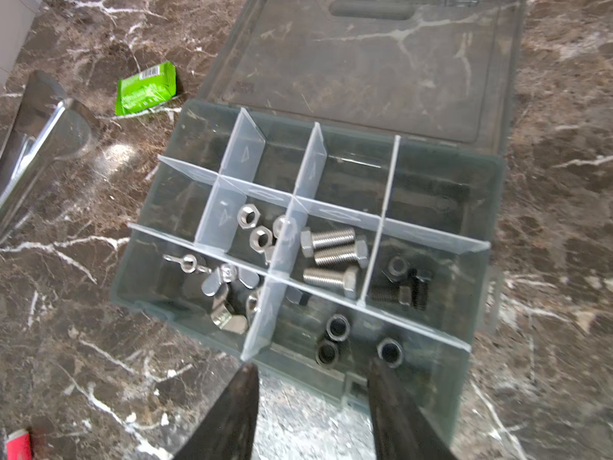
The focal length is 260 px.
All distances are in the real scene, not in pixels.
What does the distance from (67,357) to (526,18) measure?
0.596m

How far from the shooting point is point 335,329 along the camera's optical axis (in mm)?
228

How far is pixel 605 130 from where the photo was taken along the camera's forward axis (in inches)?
8.49

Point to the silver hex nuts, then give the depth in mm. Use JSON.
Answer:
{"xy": [258, 233], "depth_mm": 262}

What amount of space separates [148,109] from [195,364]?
12.01 inches

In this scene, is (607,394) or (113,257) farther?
(113,257)

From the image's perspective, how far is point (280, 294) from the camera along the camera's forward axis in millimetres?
240

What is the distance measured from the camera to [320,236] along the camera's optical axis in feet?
0.782

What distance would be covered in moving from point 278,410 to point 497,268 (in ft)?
0.737

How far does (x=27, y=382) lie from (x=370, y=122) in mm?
472

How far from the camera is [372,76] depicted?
27.9 centimetres

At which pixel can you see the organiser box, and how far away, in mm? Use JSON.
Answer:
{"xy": [440, 378], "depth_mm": 201}

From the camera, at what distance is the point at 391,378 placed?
8.1 cm

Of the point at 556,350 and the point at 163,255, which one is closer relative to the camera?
the point at 556,350

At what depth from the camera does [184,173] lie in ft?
0.925

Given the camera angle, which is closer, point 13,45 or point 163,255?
point 163,255

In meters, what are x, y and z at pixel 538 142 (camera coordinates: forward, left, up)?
(0.227, -0.211, 0.074)

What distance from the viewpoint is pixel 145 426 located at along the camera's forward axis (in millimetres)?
263

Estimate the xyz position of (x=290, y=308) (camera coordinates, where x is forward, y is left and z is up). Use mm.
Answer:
(248, 15, -70)
